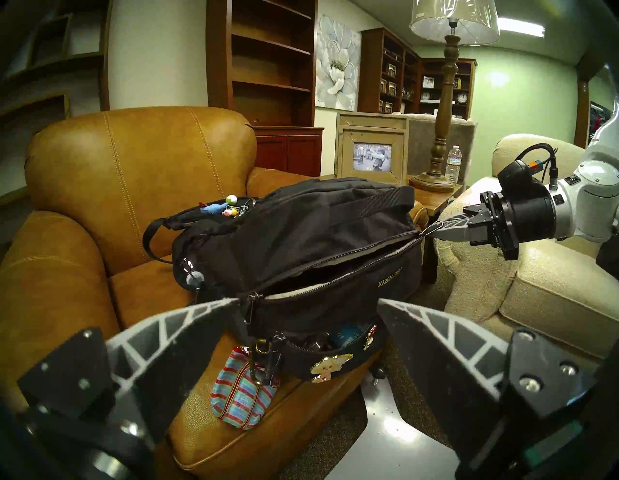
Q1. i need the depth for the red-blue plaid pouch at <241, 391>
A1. About 0.289 m.

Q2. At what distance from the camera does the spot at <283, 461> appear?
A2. About 0.466 m.

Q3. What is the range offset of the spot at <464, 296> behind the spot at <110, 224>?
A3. About 0.137 m.

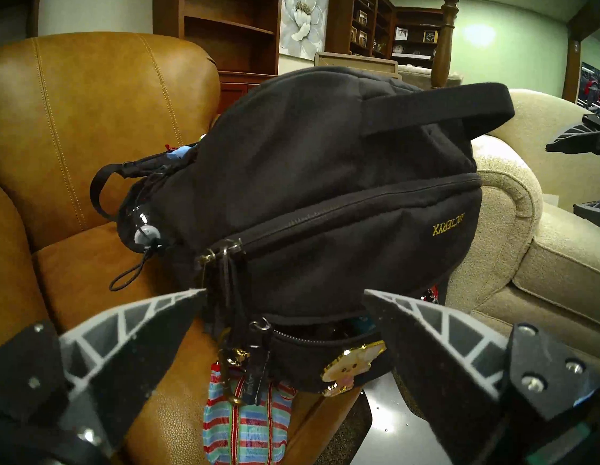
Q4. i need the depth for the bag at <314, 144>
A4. About 0.146 m.

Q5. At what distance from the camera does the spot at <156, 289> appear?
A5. About 0.346 m.

